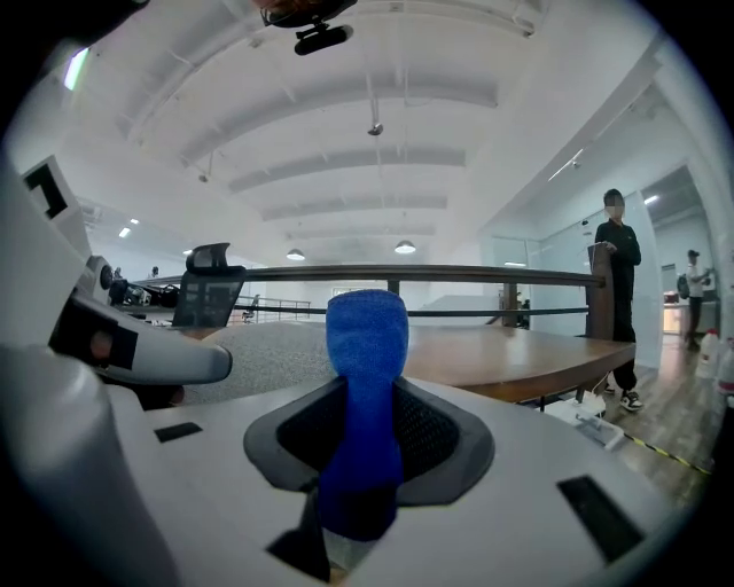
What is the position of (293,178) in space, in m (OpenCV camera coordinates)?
(-1.666, -2.552, 3.283)

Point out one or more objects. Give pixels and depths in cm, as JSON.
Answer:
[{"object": "cloth", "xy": [365, 390], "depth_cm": 9.6}]

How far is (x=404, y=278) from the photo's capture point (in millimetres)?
816

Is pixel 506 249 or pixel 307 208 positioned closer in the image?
pixel 506 249

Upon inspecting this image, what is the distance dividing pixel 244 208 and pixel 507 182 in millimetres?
5749

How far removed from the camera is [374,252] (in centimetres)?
663.0

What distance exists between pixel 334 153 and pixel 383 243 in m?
3.583

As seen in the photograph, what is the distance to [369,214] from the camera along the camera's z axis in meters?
4.667

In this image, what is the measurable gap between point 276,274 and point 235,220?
4569mm

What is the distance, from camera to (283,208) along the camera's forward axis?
4.402 metres

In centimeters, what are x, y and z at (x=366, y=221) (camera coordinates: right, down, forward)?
(-5.3, -213.2, 497.8)

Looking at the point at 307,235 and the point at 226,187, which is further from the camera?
the point at 307,235

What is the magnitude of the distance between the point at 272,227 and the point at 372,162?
3.818m

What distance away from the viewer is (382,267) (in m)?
0.816

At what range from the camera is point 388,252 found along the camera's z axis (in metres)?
6.593

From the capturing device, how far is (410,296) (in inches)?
263.41

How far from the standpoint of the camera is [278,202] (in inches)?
161.22

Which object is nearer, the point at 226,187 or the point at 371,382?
the point at 371,382
